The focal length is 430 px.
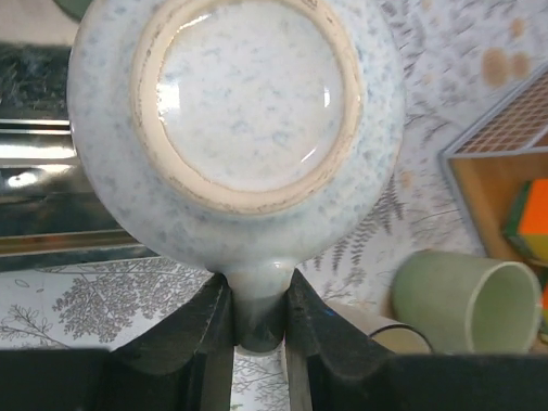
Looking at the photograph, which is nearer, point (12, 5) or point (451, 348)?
point (12, 5)

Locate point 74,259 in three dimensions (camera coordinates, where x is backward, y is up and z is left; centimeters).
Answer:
(-26.2, -3.4, 12.5)

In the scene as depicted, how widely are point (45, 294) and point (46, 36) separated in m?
0.162

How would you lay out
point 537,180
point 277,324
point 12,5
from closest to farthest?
point 277,324, point 12,5, point 537,180

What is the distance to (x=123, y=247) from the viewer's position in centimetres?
27.6

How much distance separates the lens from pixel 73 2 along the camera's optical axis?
257 millimetres

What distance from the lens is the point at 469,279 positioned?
32.7 centimetres

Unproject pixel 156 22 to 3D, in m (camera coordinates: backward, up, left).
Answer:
(-0.092, 0.039, 0.025)

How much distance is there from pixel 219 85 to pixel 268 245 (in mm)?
41

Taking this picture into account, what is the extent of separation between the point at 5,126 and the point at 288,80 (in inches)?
8.94

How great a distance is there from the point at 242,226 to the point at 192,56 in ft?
0.133

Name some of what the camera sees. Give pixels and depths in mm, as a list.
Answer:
- pale blue speckled mug (240,112): 97 mm

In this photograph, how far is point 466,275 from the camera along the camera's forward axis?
332 millimetres

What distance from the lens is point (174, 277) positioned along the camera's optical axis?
303 millimetres

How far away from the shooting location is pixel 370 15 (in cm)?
10.9

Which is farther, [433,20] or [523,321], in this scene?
[433,20]

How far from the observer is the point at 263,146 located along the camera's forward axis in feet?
0.324

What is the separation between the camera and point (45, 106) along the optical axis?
262 millimetres
